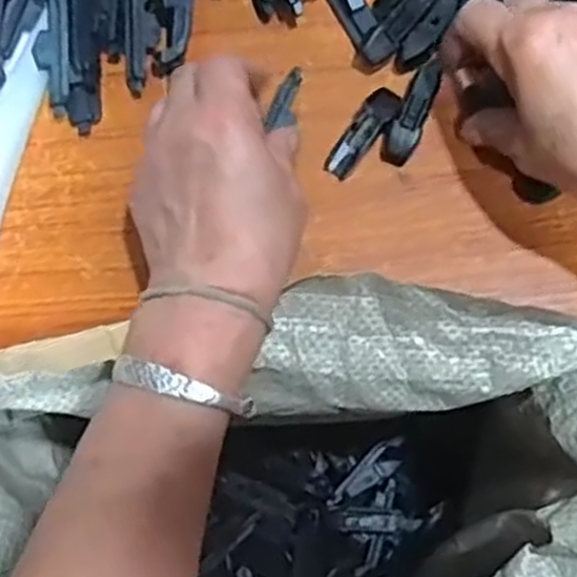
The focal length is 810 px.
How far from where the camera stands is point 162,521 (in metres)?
0.308

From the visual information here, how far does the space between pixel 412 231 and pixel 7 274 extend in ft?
0.700

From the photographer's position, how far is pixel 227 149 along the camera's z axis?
34.4 centimetres

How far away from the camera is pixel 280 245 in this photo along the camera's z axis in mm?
349

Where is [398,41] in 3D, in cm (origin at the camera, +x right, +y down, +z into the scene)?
(5.9, -13.2, 42.5)

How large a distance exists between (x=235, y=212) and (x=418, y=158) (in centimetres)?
12.9

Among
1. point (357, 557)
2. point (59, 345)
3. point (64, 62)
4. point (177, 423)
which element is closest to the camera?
point (177, 423)

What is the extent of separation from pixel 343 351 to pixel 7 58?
246mm

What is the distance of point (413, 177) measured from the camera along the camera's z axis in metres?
0.426

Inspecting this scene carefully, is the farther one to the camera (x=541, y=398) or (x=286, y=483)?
(x=286, y=483)

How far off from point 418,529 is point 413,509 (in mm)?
15

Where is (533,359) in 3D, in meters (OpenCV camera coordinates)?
(0.120, 0.035, 0.395)

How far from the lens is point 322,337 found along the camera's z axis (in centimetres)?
40.7

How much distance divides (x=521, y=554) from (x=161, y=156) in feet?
0.858

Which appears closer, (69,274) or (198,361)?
(198,361)

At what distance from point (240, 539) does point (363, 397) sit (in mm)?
255

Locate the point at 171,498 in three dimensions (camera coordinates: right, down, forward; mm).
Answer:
(-44, 79, 312)

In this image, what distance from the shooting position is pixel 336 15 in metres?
0.446

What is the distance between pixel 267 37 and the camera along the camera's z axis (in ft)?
1.465

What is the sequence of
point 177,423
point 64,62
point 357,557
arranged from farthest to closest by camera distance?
1. point 357,557
2. point 64,62
3. point 177,423

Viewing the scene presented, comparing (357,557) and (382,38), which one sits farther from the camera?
(357,557)

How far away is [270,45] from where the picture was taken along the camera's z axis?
0.445 m

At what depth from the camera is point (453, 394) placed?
412 mm
